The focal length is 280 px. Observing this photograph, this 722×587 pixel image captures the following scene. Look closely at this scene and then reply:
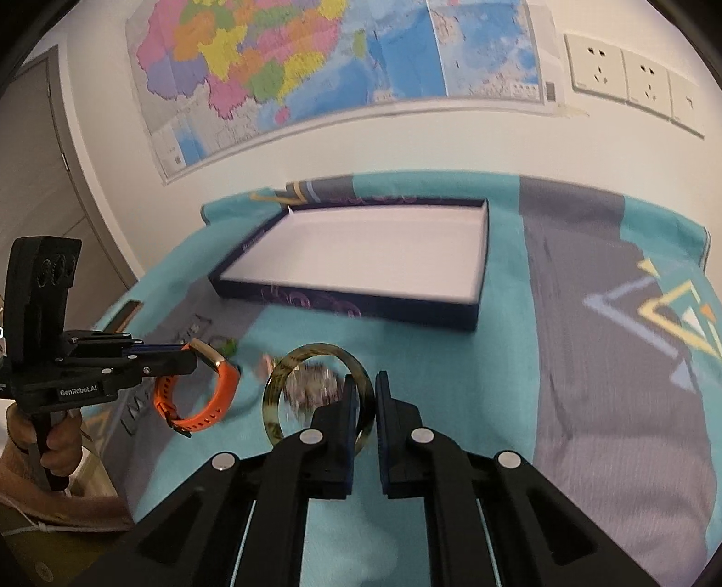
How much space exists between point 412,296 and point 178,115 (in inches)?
27.77

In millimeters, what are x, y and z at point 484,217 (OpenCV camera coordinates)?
(144, -91, 298)

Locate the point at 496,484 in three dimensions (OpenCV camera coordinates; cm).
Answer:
(3.7, 5.1, 5.7)

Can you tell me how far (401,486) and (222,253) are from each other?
45.2 centimetres

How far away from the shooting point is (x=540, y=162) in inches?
11.87

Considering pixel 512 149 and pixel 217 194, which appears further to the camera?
pixel 217 194

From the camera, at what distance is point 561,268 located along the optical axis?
0.23 metres

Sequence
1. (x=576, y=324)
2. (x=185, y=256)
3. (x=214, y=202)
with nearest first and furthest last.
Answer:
(x=576, y=324) → (x=185, y=256) → (x=214, y=202)

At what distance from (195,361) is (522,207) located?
41.7cm

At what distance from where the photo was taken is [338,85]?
1.132 feet

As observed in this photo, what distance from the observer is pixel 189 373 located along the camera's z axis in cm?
16.9

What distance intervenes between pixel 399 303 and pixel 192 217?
0.76 metres

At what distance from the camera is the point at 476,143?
12.99 inches

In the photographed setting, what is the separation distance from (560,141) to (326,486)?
433 mm

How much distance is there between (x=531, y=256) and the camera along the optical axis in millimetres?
250

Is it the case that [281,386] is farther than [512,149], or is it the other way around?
[512,149]

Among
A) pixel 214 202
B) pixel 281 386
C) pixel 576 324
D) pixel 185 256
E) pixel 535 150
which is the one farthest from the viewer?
pixel 214 202

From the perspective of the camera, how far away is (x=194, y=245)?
0.52 m

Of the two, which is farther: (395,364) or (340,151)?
(340,151)

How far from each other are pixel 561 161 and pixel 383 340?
348 millimetres

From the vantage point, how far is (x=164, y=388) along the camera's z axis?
157 millimetres

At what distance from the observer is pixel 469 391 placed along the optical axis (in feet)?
0.54

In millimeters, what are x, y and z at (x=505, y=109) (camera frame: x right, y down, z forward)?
(190, -250, 280)
